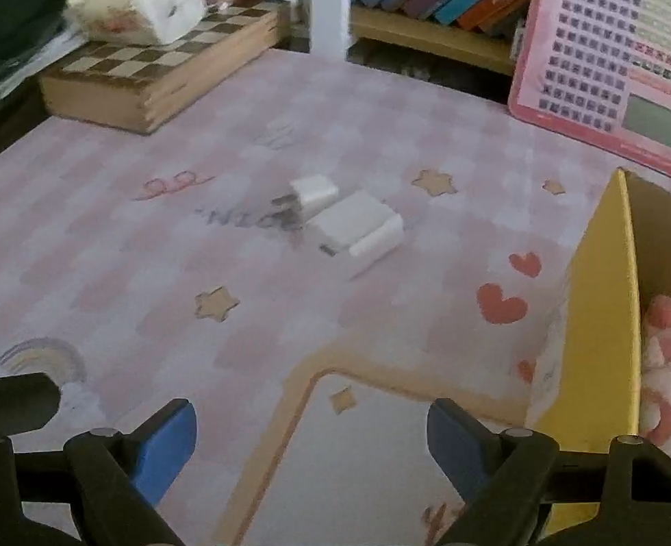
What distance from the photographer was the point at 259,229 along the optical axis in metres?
0.35

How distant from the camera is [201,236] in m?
0.34

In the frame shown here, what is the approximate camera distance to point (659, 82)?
1.402 ft

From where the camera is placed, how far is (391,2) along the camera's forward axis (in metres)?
0.57

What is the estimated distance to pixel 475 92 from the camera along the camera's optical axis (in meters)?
0.56

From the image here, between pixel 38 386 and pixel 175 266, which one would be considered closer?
pixel 38 386

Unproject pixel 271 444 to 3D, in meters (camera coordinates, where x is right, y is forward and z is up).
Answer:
(-0.031, 0.242, -0.085)

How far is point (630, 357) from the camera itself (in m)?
0.15

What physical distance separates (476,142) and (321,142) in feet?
0.47

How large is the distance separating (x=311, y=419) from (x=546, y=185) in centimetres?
29.6

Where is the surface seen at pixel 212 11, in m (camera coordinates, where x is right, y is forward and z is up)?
(-0.140, 0.533, 0.308)

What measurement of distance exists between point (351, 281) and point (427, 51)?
0.35 meters

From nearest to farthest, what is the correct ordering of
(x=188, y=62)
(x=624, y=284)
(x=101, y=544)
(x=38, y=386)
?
1. (x=101, y=544)
2. (x=38, y=386)
3. (x=624, y=284)
4. (x=188, y=62)

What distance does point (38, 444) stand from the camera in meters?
0.23

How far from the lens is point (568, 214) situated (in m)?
0.39

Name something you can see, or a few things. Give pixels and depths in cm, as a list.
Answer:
- yellow cardboard box (604, 309): 18.9 cm
- larger block (357, 231): 31.6 cm
- small plug (311, 193): 33.9 cm

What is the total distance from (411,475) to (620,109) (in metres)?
0.43

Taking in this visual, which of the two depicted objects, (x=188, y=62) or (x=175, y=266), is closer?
(x=175, y=266)
